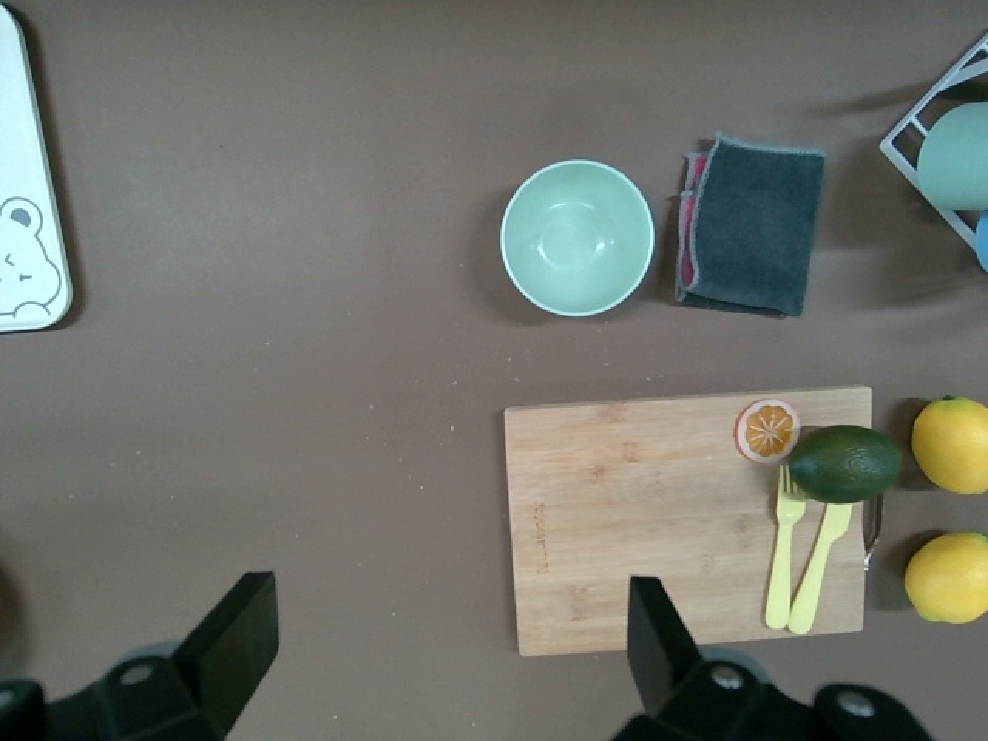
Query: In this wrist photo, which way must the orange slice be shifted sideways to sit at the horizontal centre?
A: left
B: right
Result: A
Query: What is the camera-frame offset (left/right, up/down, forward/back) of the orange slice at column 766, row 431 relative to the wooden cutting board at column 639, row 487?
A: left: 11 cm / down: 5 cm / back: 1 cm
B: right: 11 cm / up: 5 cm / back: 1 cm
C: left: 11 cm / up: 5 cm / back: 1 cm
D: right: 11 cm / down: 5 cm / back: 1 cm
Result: B
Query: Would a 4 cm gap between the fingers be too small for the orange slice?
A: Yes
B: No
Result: A
